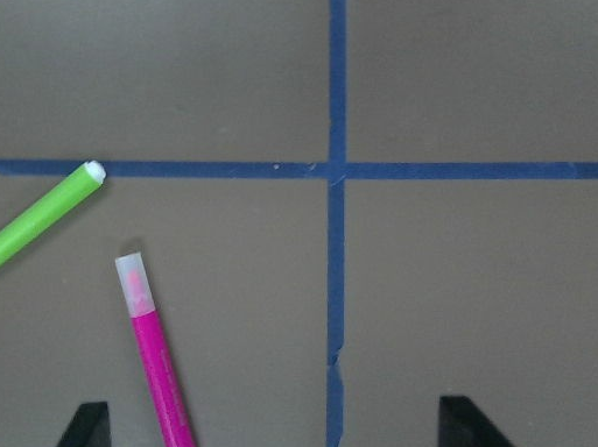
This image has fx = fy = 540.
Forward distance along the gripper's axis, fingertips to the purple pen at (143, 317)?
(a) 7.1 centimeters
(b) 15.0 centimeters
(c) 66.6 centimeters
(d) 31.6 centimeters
(b)
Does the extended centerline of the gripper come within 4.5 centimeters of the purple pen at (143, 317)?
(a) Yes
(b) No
(b)
